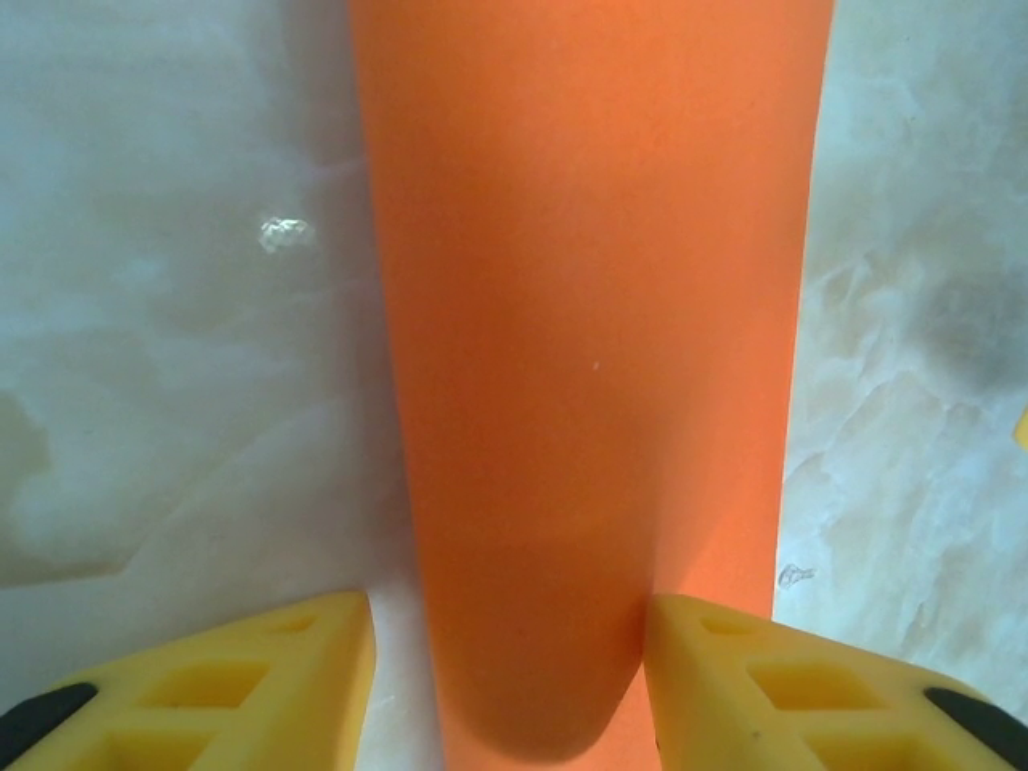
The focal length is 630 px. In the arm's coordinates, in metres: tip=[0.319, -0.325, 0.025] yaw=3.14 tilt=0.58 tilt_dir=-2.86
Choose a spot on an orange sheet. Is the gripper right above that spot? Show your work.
Orange sheet: at (587, 322)
Going straight down, the gripper lands at: (492, 604)
Offset right in the picture ≈ 0.017 m
Offset up in the picture ≈ 0.043 m
Picture right, in the arm's axes = (cos(yaw), sin(yaw)) = (cos(3.14), sin(3.14)) = (-1.000, 0.002)
Picture up, in the arm's axes = (-sin(yaw), cos(yaw)) = (-0.002, -1.000)
Move = offset right × picture right + offset up × picture up = 0.017 × (-1.000, 0.002) + 0.043 × (-0.002, -1.000) = (-0.017, -0.043) m
New position = tip + move = (0.319, -0.325) + (-0.017, -0.043) = (0.302, -0.368) m
Distance to move = √((-0.017)² + (-0.043)²) = 0.046 m
Lined up (within 0.02 m)? 0.046 ≥ 0.02, so no
